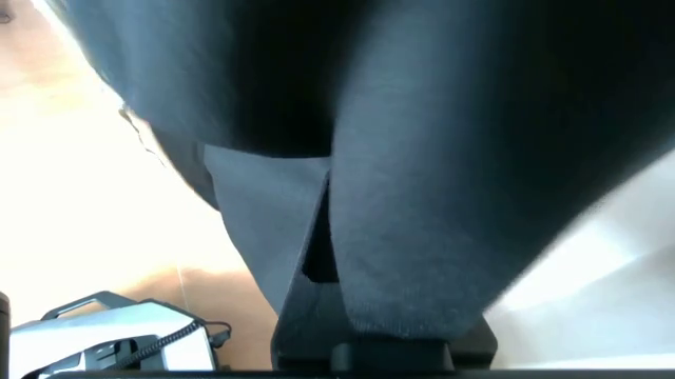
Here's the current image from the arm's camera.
- Along the optical axis, what's the offset from the spot at (609, 331) to the spot at (564, 358)?
- 128 mm
- Depth to the spot at (16, 195), please.
- 1264 mm
- Say how far the spot at (16, 195) is from the spot at (609, 331).
- 1860 mm
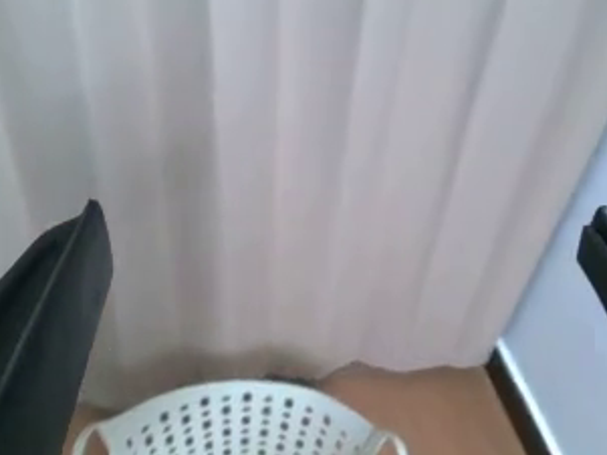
- Depth to the spot at (107, 107), please.
- 854 mm
- Say how far the spot at (107, 107) is from the spot at (15, 85).
- 114 mm
